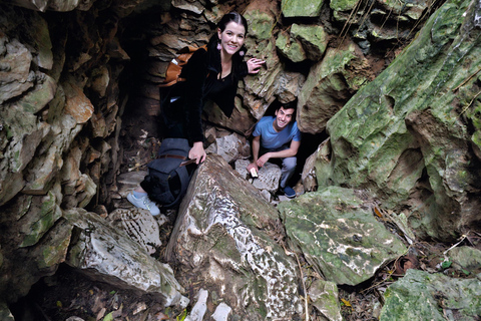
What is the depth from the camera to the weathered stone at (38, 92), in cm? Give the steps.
Edges: (51, 77), (25, 111)
Actual span parallel to the image plane ≈ 29.6 cm
Span in pixels = √((51 − 25)² + (111 − 77)²) = 43 px
Focal length ≈ 260 px
Distance from the camera = focal length × actual span ÷ span in pixels = 260 × 29.6 ÷ 43 = 179.0 cm
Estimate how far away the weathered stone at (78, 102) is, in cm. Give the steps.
Edges: (64, 82), (89, 119)
Actual span parallel to the image plane ≈ 39.7 cm
Span in pixels = √((89 − 64)² + (119 − 82)²) = 45 px
Distance from the camera = focal length × actual span ÷ span in pixels = 260 × 39.7 ÷ 45 = 229.4 cm
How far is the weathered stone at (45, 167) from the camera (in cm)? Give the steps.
Edges: (55, 146), (29, 194)
Actual span parallel to the image plane ≈ 39.4 cm
Span in pixels = √((55 − 29)² + (194 − 146)²) = 55 px
Distance from the camera = focal length × actual span ÷ span in pixels = 260 × 39.4 ÷ 55 = 186.3 cm
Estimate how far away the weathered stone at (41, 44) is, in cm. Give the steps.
Edges: (35, 12), (46, 69)
Actual span parallel to the image plane ≈ 40.1 cm
Span in pixels = √((46 − 35)² + (69 − 12)²) = 58 px
Distance from the camera = focal length × actual span ÷ span in pixels = 260 × 40.1 ÷ 58 = 179.8 cm
